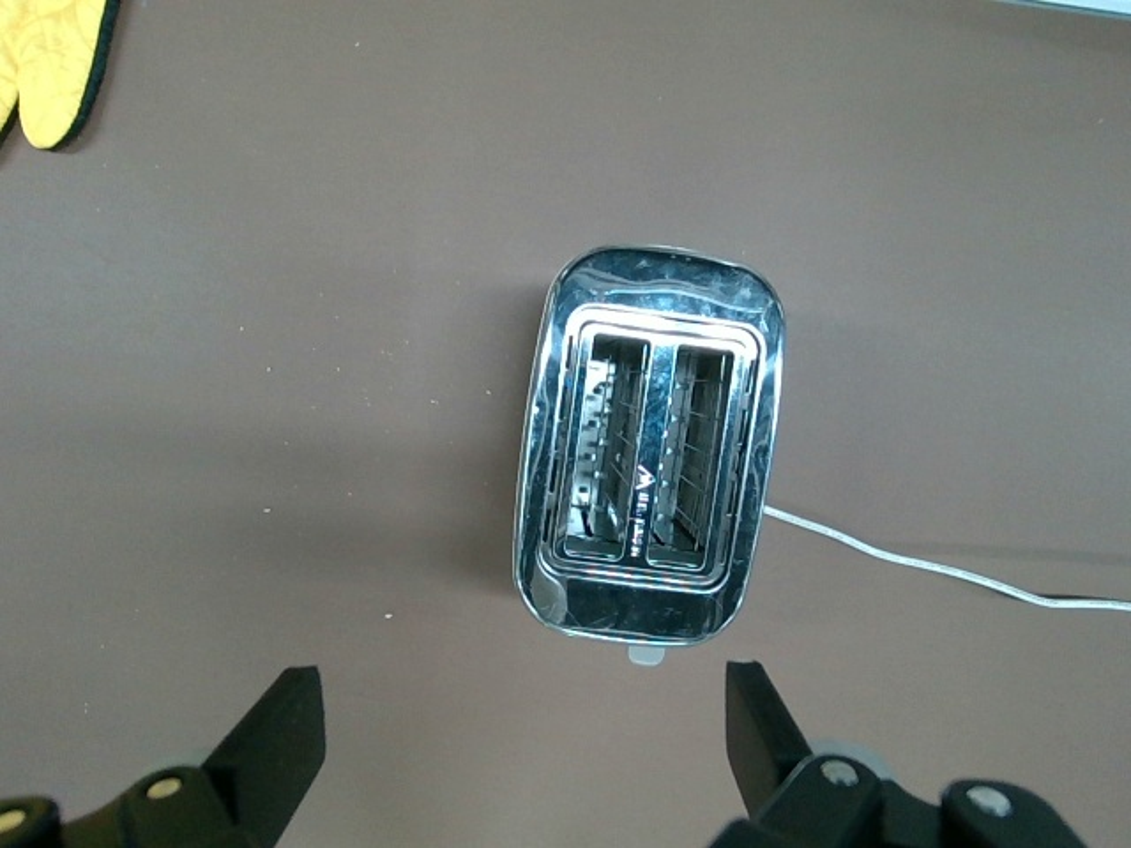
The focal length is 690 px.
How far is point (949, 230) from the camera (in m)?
0.594
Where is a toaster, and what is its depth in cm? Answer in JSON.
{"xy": [649, 465], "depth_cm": 42.0}
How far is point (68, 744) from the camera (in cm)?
60.9
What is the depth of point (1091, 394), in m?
0.608
